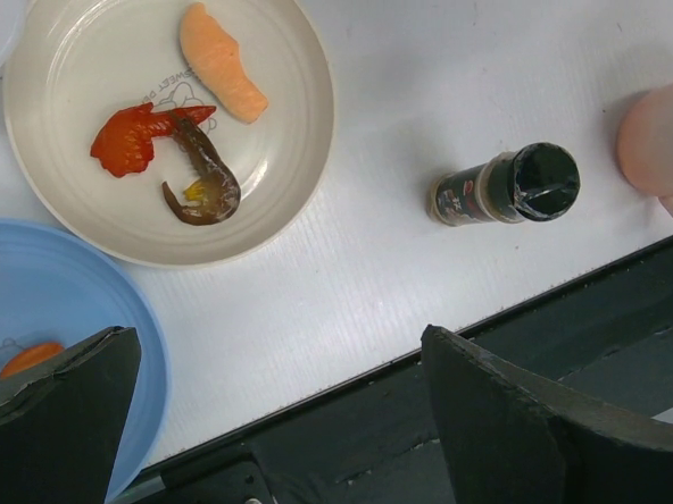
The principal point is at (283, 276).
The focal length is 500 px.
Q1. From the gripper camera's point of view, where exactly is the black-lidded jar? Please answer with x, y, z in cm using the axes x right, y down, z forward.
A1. 12.3, -4.6, 25.2

